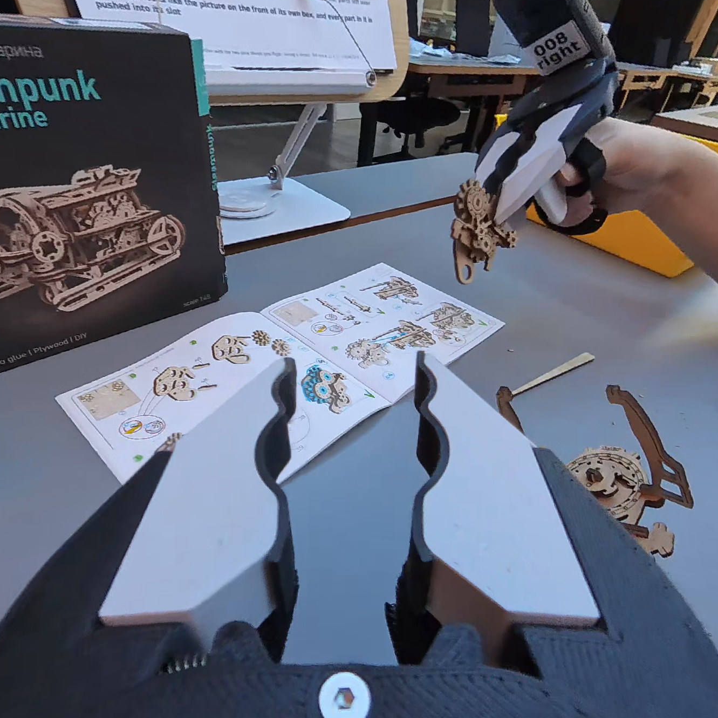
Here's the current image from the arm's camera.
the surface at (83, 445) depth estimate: 23.4 centimetres.
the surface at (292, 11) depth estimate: 39.8 centimetres.
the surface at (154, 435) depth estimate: 24.4 centimetres.
